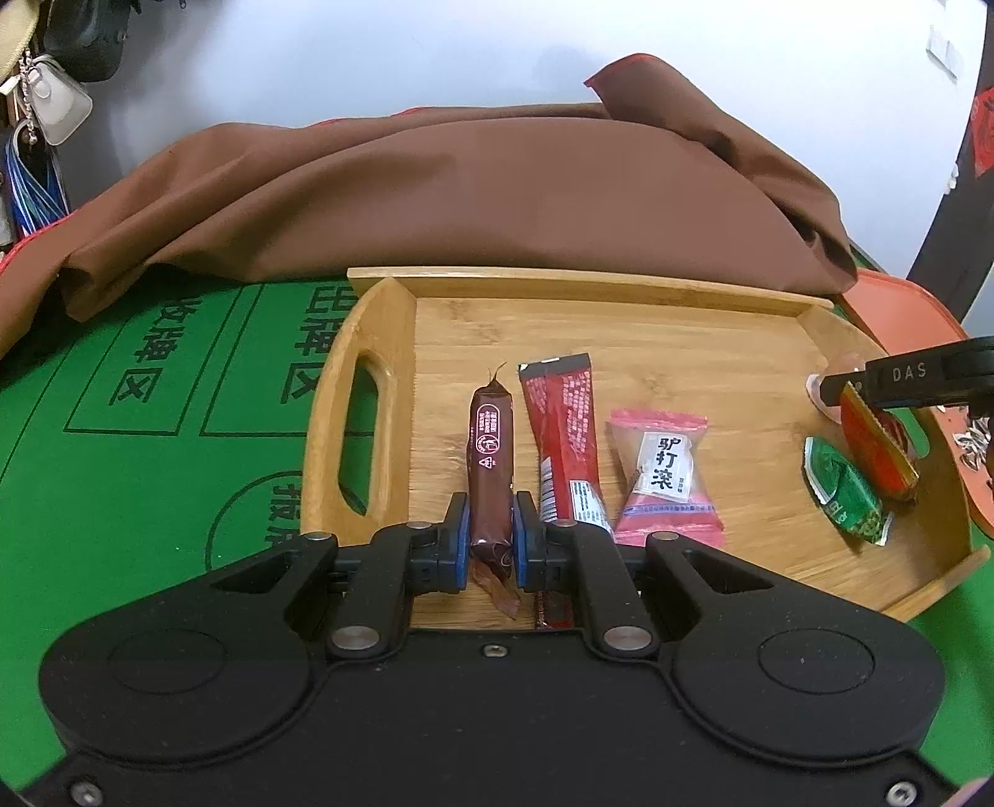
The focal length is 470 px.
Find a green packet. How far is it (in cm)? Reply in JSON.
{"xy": [840, 488], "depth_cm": 17.9}
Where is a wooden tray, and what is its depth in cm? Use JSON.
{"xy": [730, 354], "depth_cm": 27.0}
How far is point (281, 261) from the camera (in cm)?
28.9
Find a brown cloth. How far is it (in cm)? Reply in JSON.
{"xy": [647, 180], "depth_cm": 35.3}
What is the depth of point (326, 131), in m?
0.285
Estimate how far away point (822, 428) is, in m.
0.231
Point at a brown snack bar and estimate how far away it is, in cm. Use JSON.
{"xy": [491, 413], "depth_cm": 16.4}
